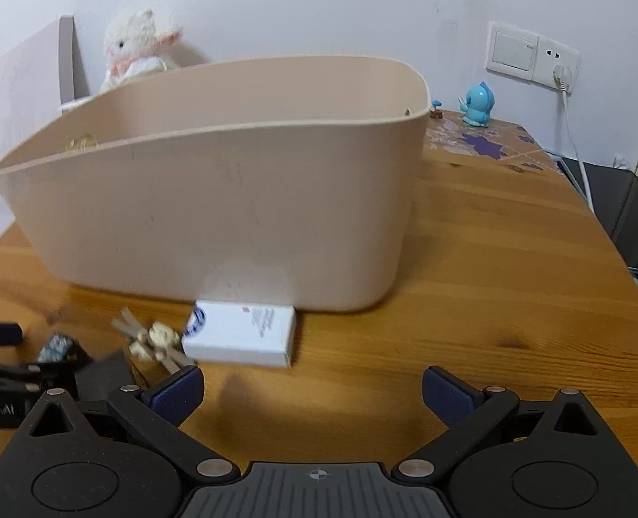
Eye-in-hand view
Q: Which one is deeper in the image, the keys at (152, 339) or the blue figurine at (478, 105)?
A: the blue figurine
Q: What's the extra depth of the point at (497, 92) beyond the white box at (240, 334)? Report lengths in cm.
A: 31.2 cm
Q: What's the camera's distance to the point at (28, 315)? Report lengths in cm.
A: 20.7 cm
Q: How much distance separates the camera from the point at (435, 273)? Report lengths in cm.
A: 22.7 cm
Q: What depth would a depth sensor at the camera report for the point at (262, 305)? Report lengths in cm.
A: 19.1 cm
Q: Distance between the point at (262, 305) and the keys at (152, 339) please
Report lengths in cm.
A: 6.8 cm
